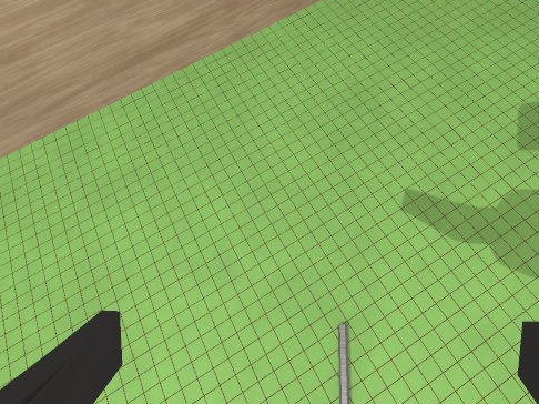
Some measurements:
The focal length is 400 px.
Forward distance along the gripper's axis, fingertips to the driver bit?
7.7 in
Forward distance along the gripper's axis, fingertips to point (456, 400)?
7.1 in
Forward distance along the gripper's axis, fingertips to point (224, 162)?
13.4 in
Forward distance along the gripper's axis, fingertips to point (250, 168)?
13.1 in
How do I reposition the tool tip sideways and up or down so it's aimed at the driver bit?
right 0.7 in / down 6.0 in
